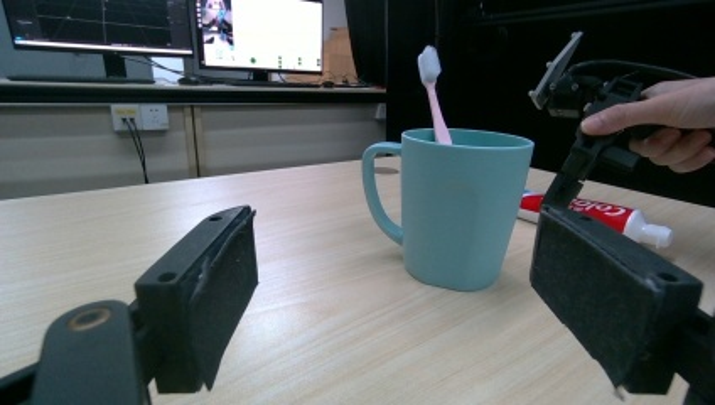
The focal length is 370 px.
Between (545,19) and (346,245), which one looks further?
(545,19)

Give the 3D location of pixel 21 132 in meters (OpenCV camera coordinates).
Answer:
(-1.024, -0.214, 1.105)

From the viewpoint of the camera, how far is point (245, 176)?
20.21 inches

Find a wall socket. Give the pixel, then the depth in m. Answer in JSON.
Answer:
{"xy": [140, 115], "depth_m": 1.264}

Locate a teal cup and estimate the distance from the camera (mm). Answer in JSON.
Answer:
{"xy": [459, 210], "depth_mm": 228}

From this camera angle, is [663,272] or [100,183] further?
[100,183]

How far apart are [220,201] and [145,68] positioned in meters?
1.58

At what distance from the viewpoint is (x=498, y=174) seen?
0.713 feet

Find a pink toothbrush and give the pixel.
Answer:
[434,93]

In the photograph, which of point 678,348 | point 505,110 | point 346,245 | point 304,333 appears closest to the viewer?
point 678,348

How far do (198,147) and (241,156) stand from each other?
0.18 meters

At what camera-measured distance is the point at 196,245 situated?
77 millimetres

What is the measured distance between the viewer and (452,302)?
23.8 centimetres

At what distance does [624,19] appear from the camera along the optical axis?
104.6cm

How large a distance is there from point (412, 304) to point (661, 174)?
3.729 ft

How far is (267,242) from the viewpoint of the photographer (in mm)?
315

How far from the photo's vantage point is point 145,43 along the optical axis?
153.0 centimetres

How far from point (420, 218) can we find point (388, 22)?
130.6cm

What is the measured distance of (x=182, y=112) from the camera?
53.64 inches

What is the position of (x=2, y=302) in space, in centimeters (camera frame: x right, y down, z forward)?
(-21.7, 6.1, 22.3)
